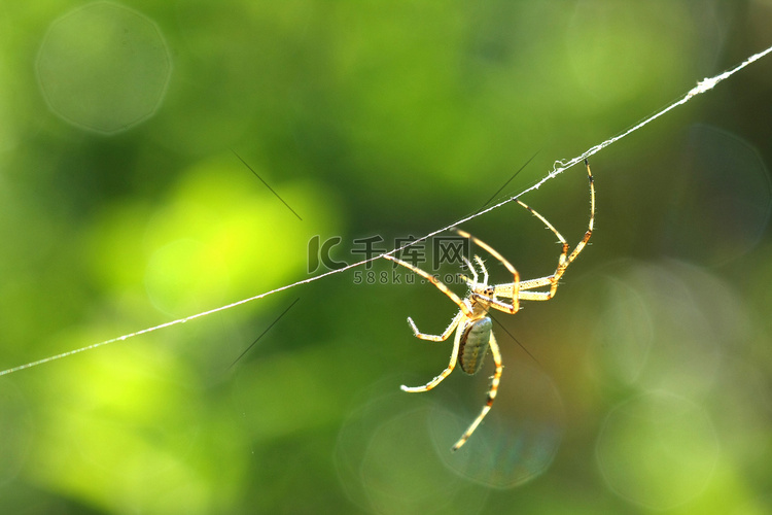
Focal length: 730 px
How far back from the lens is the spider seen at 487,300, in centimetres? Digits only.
8.0
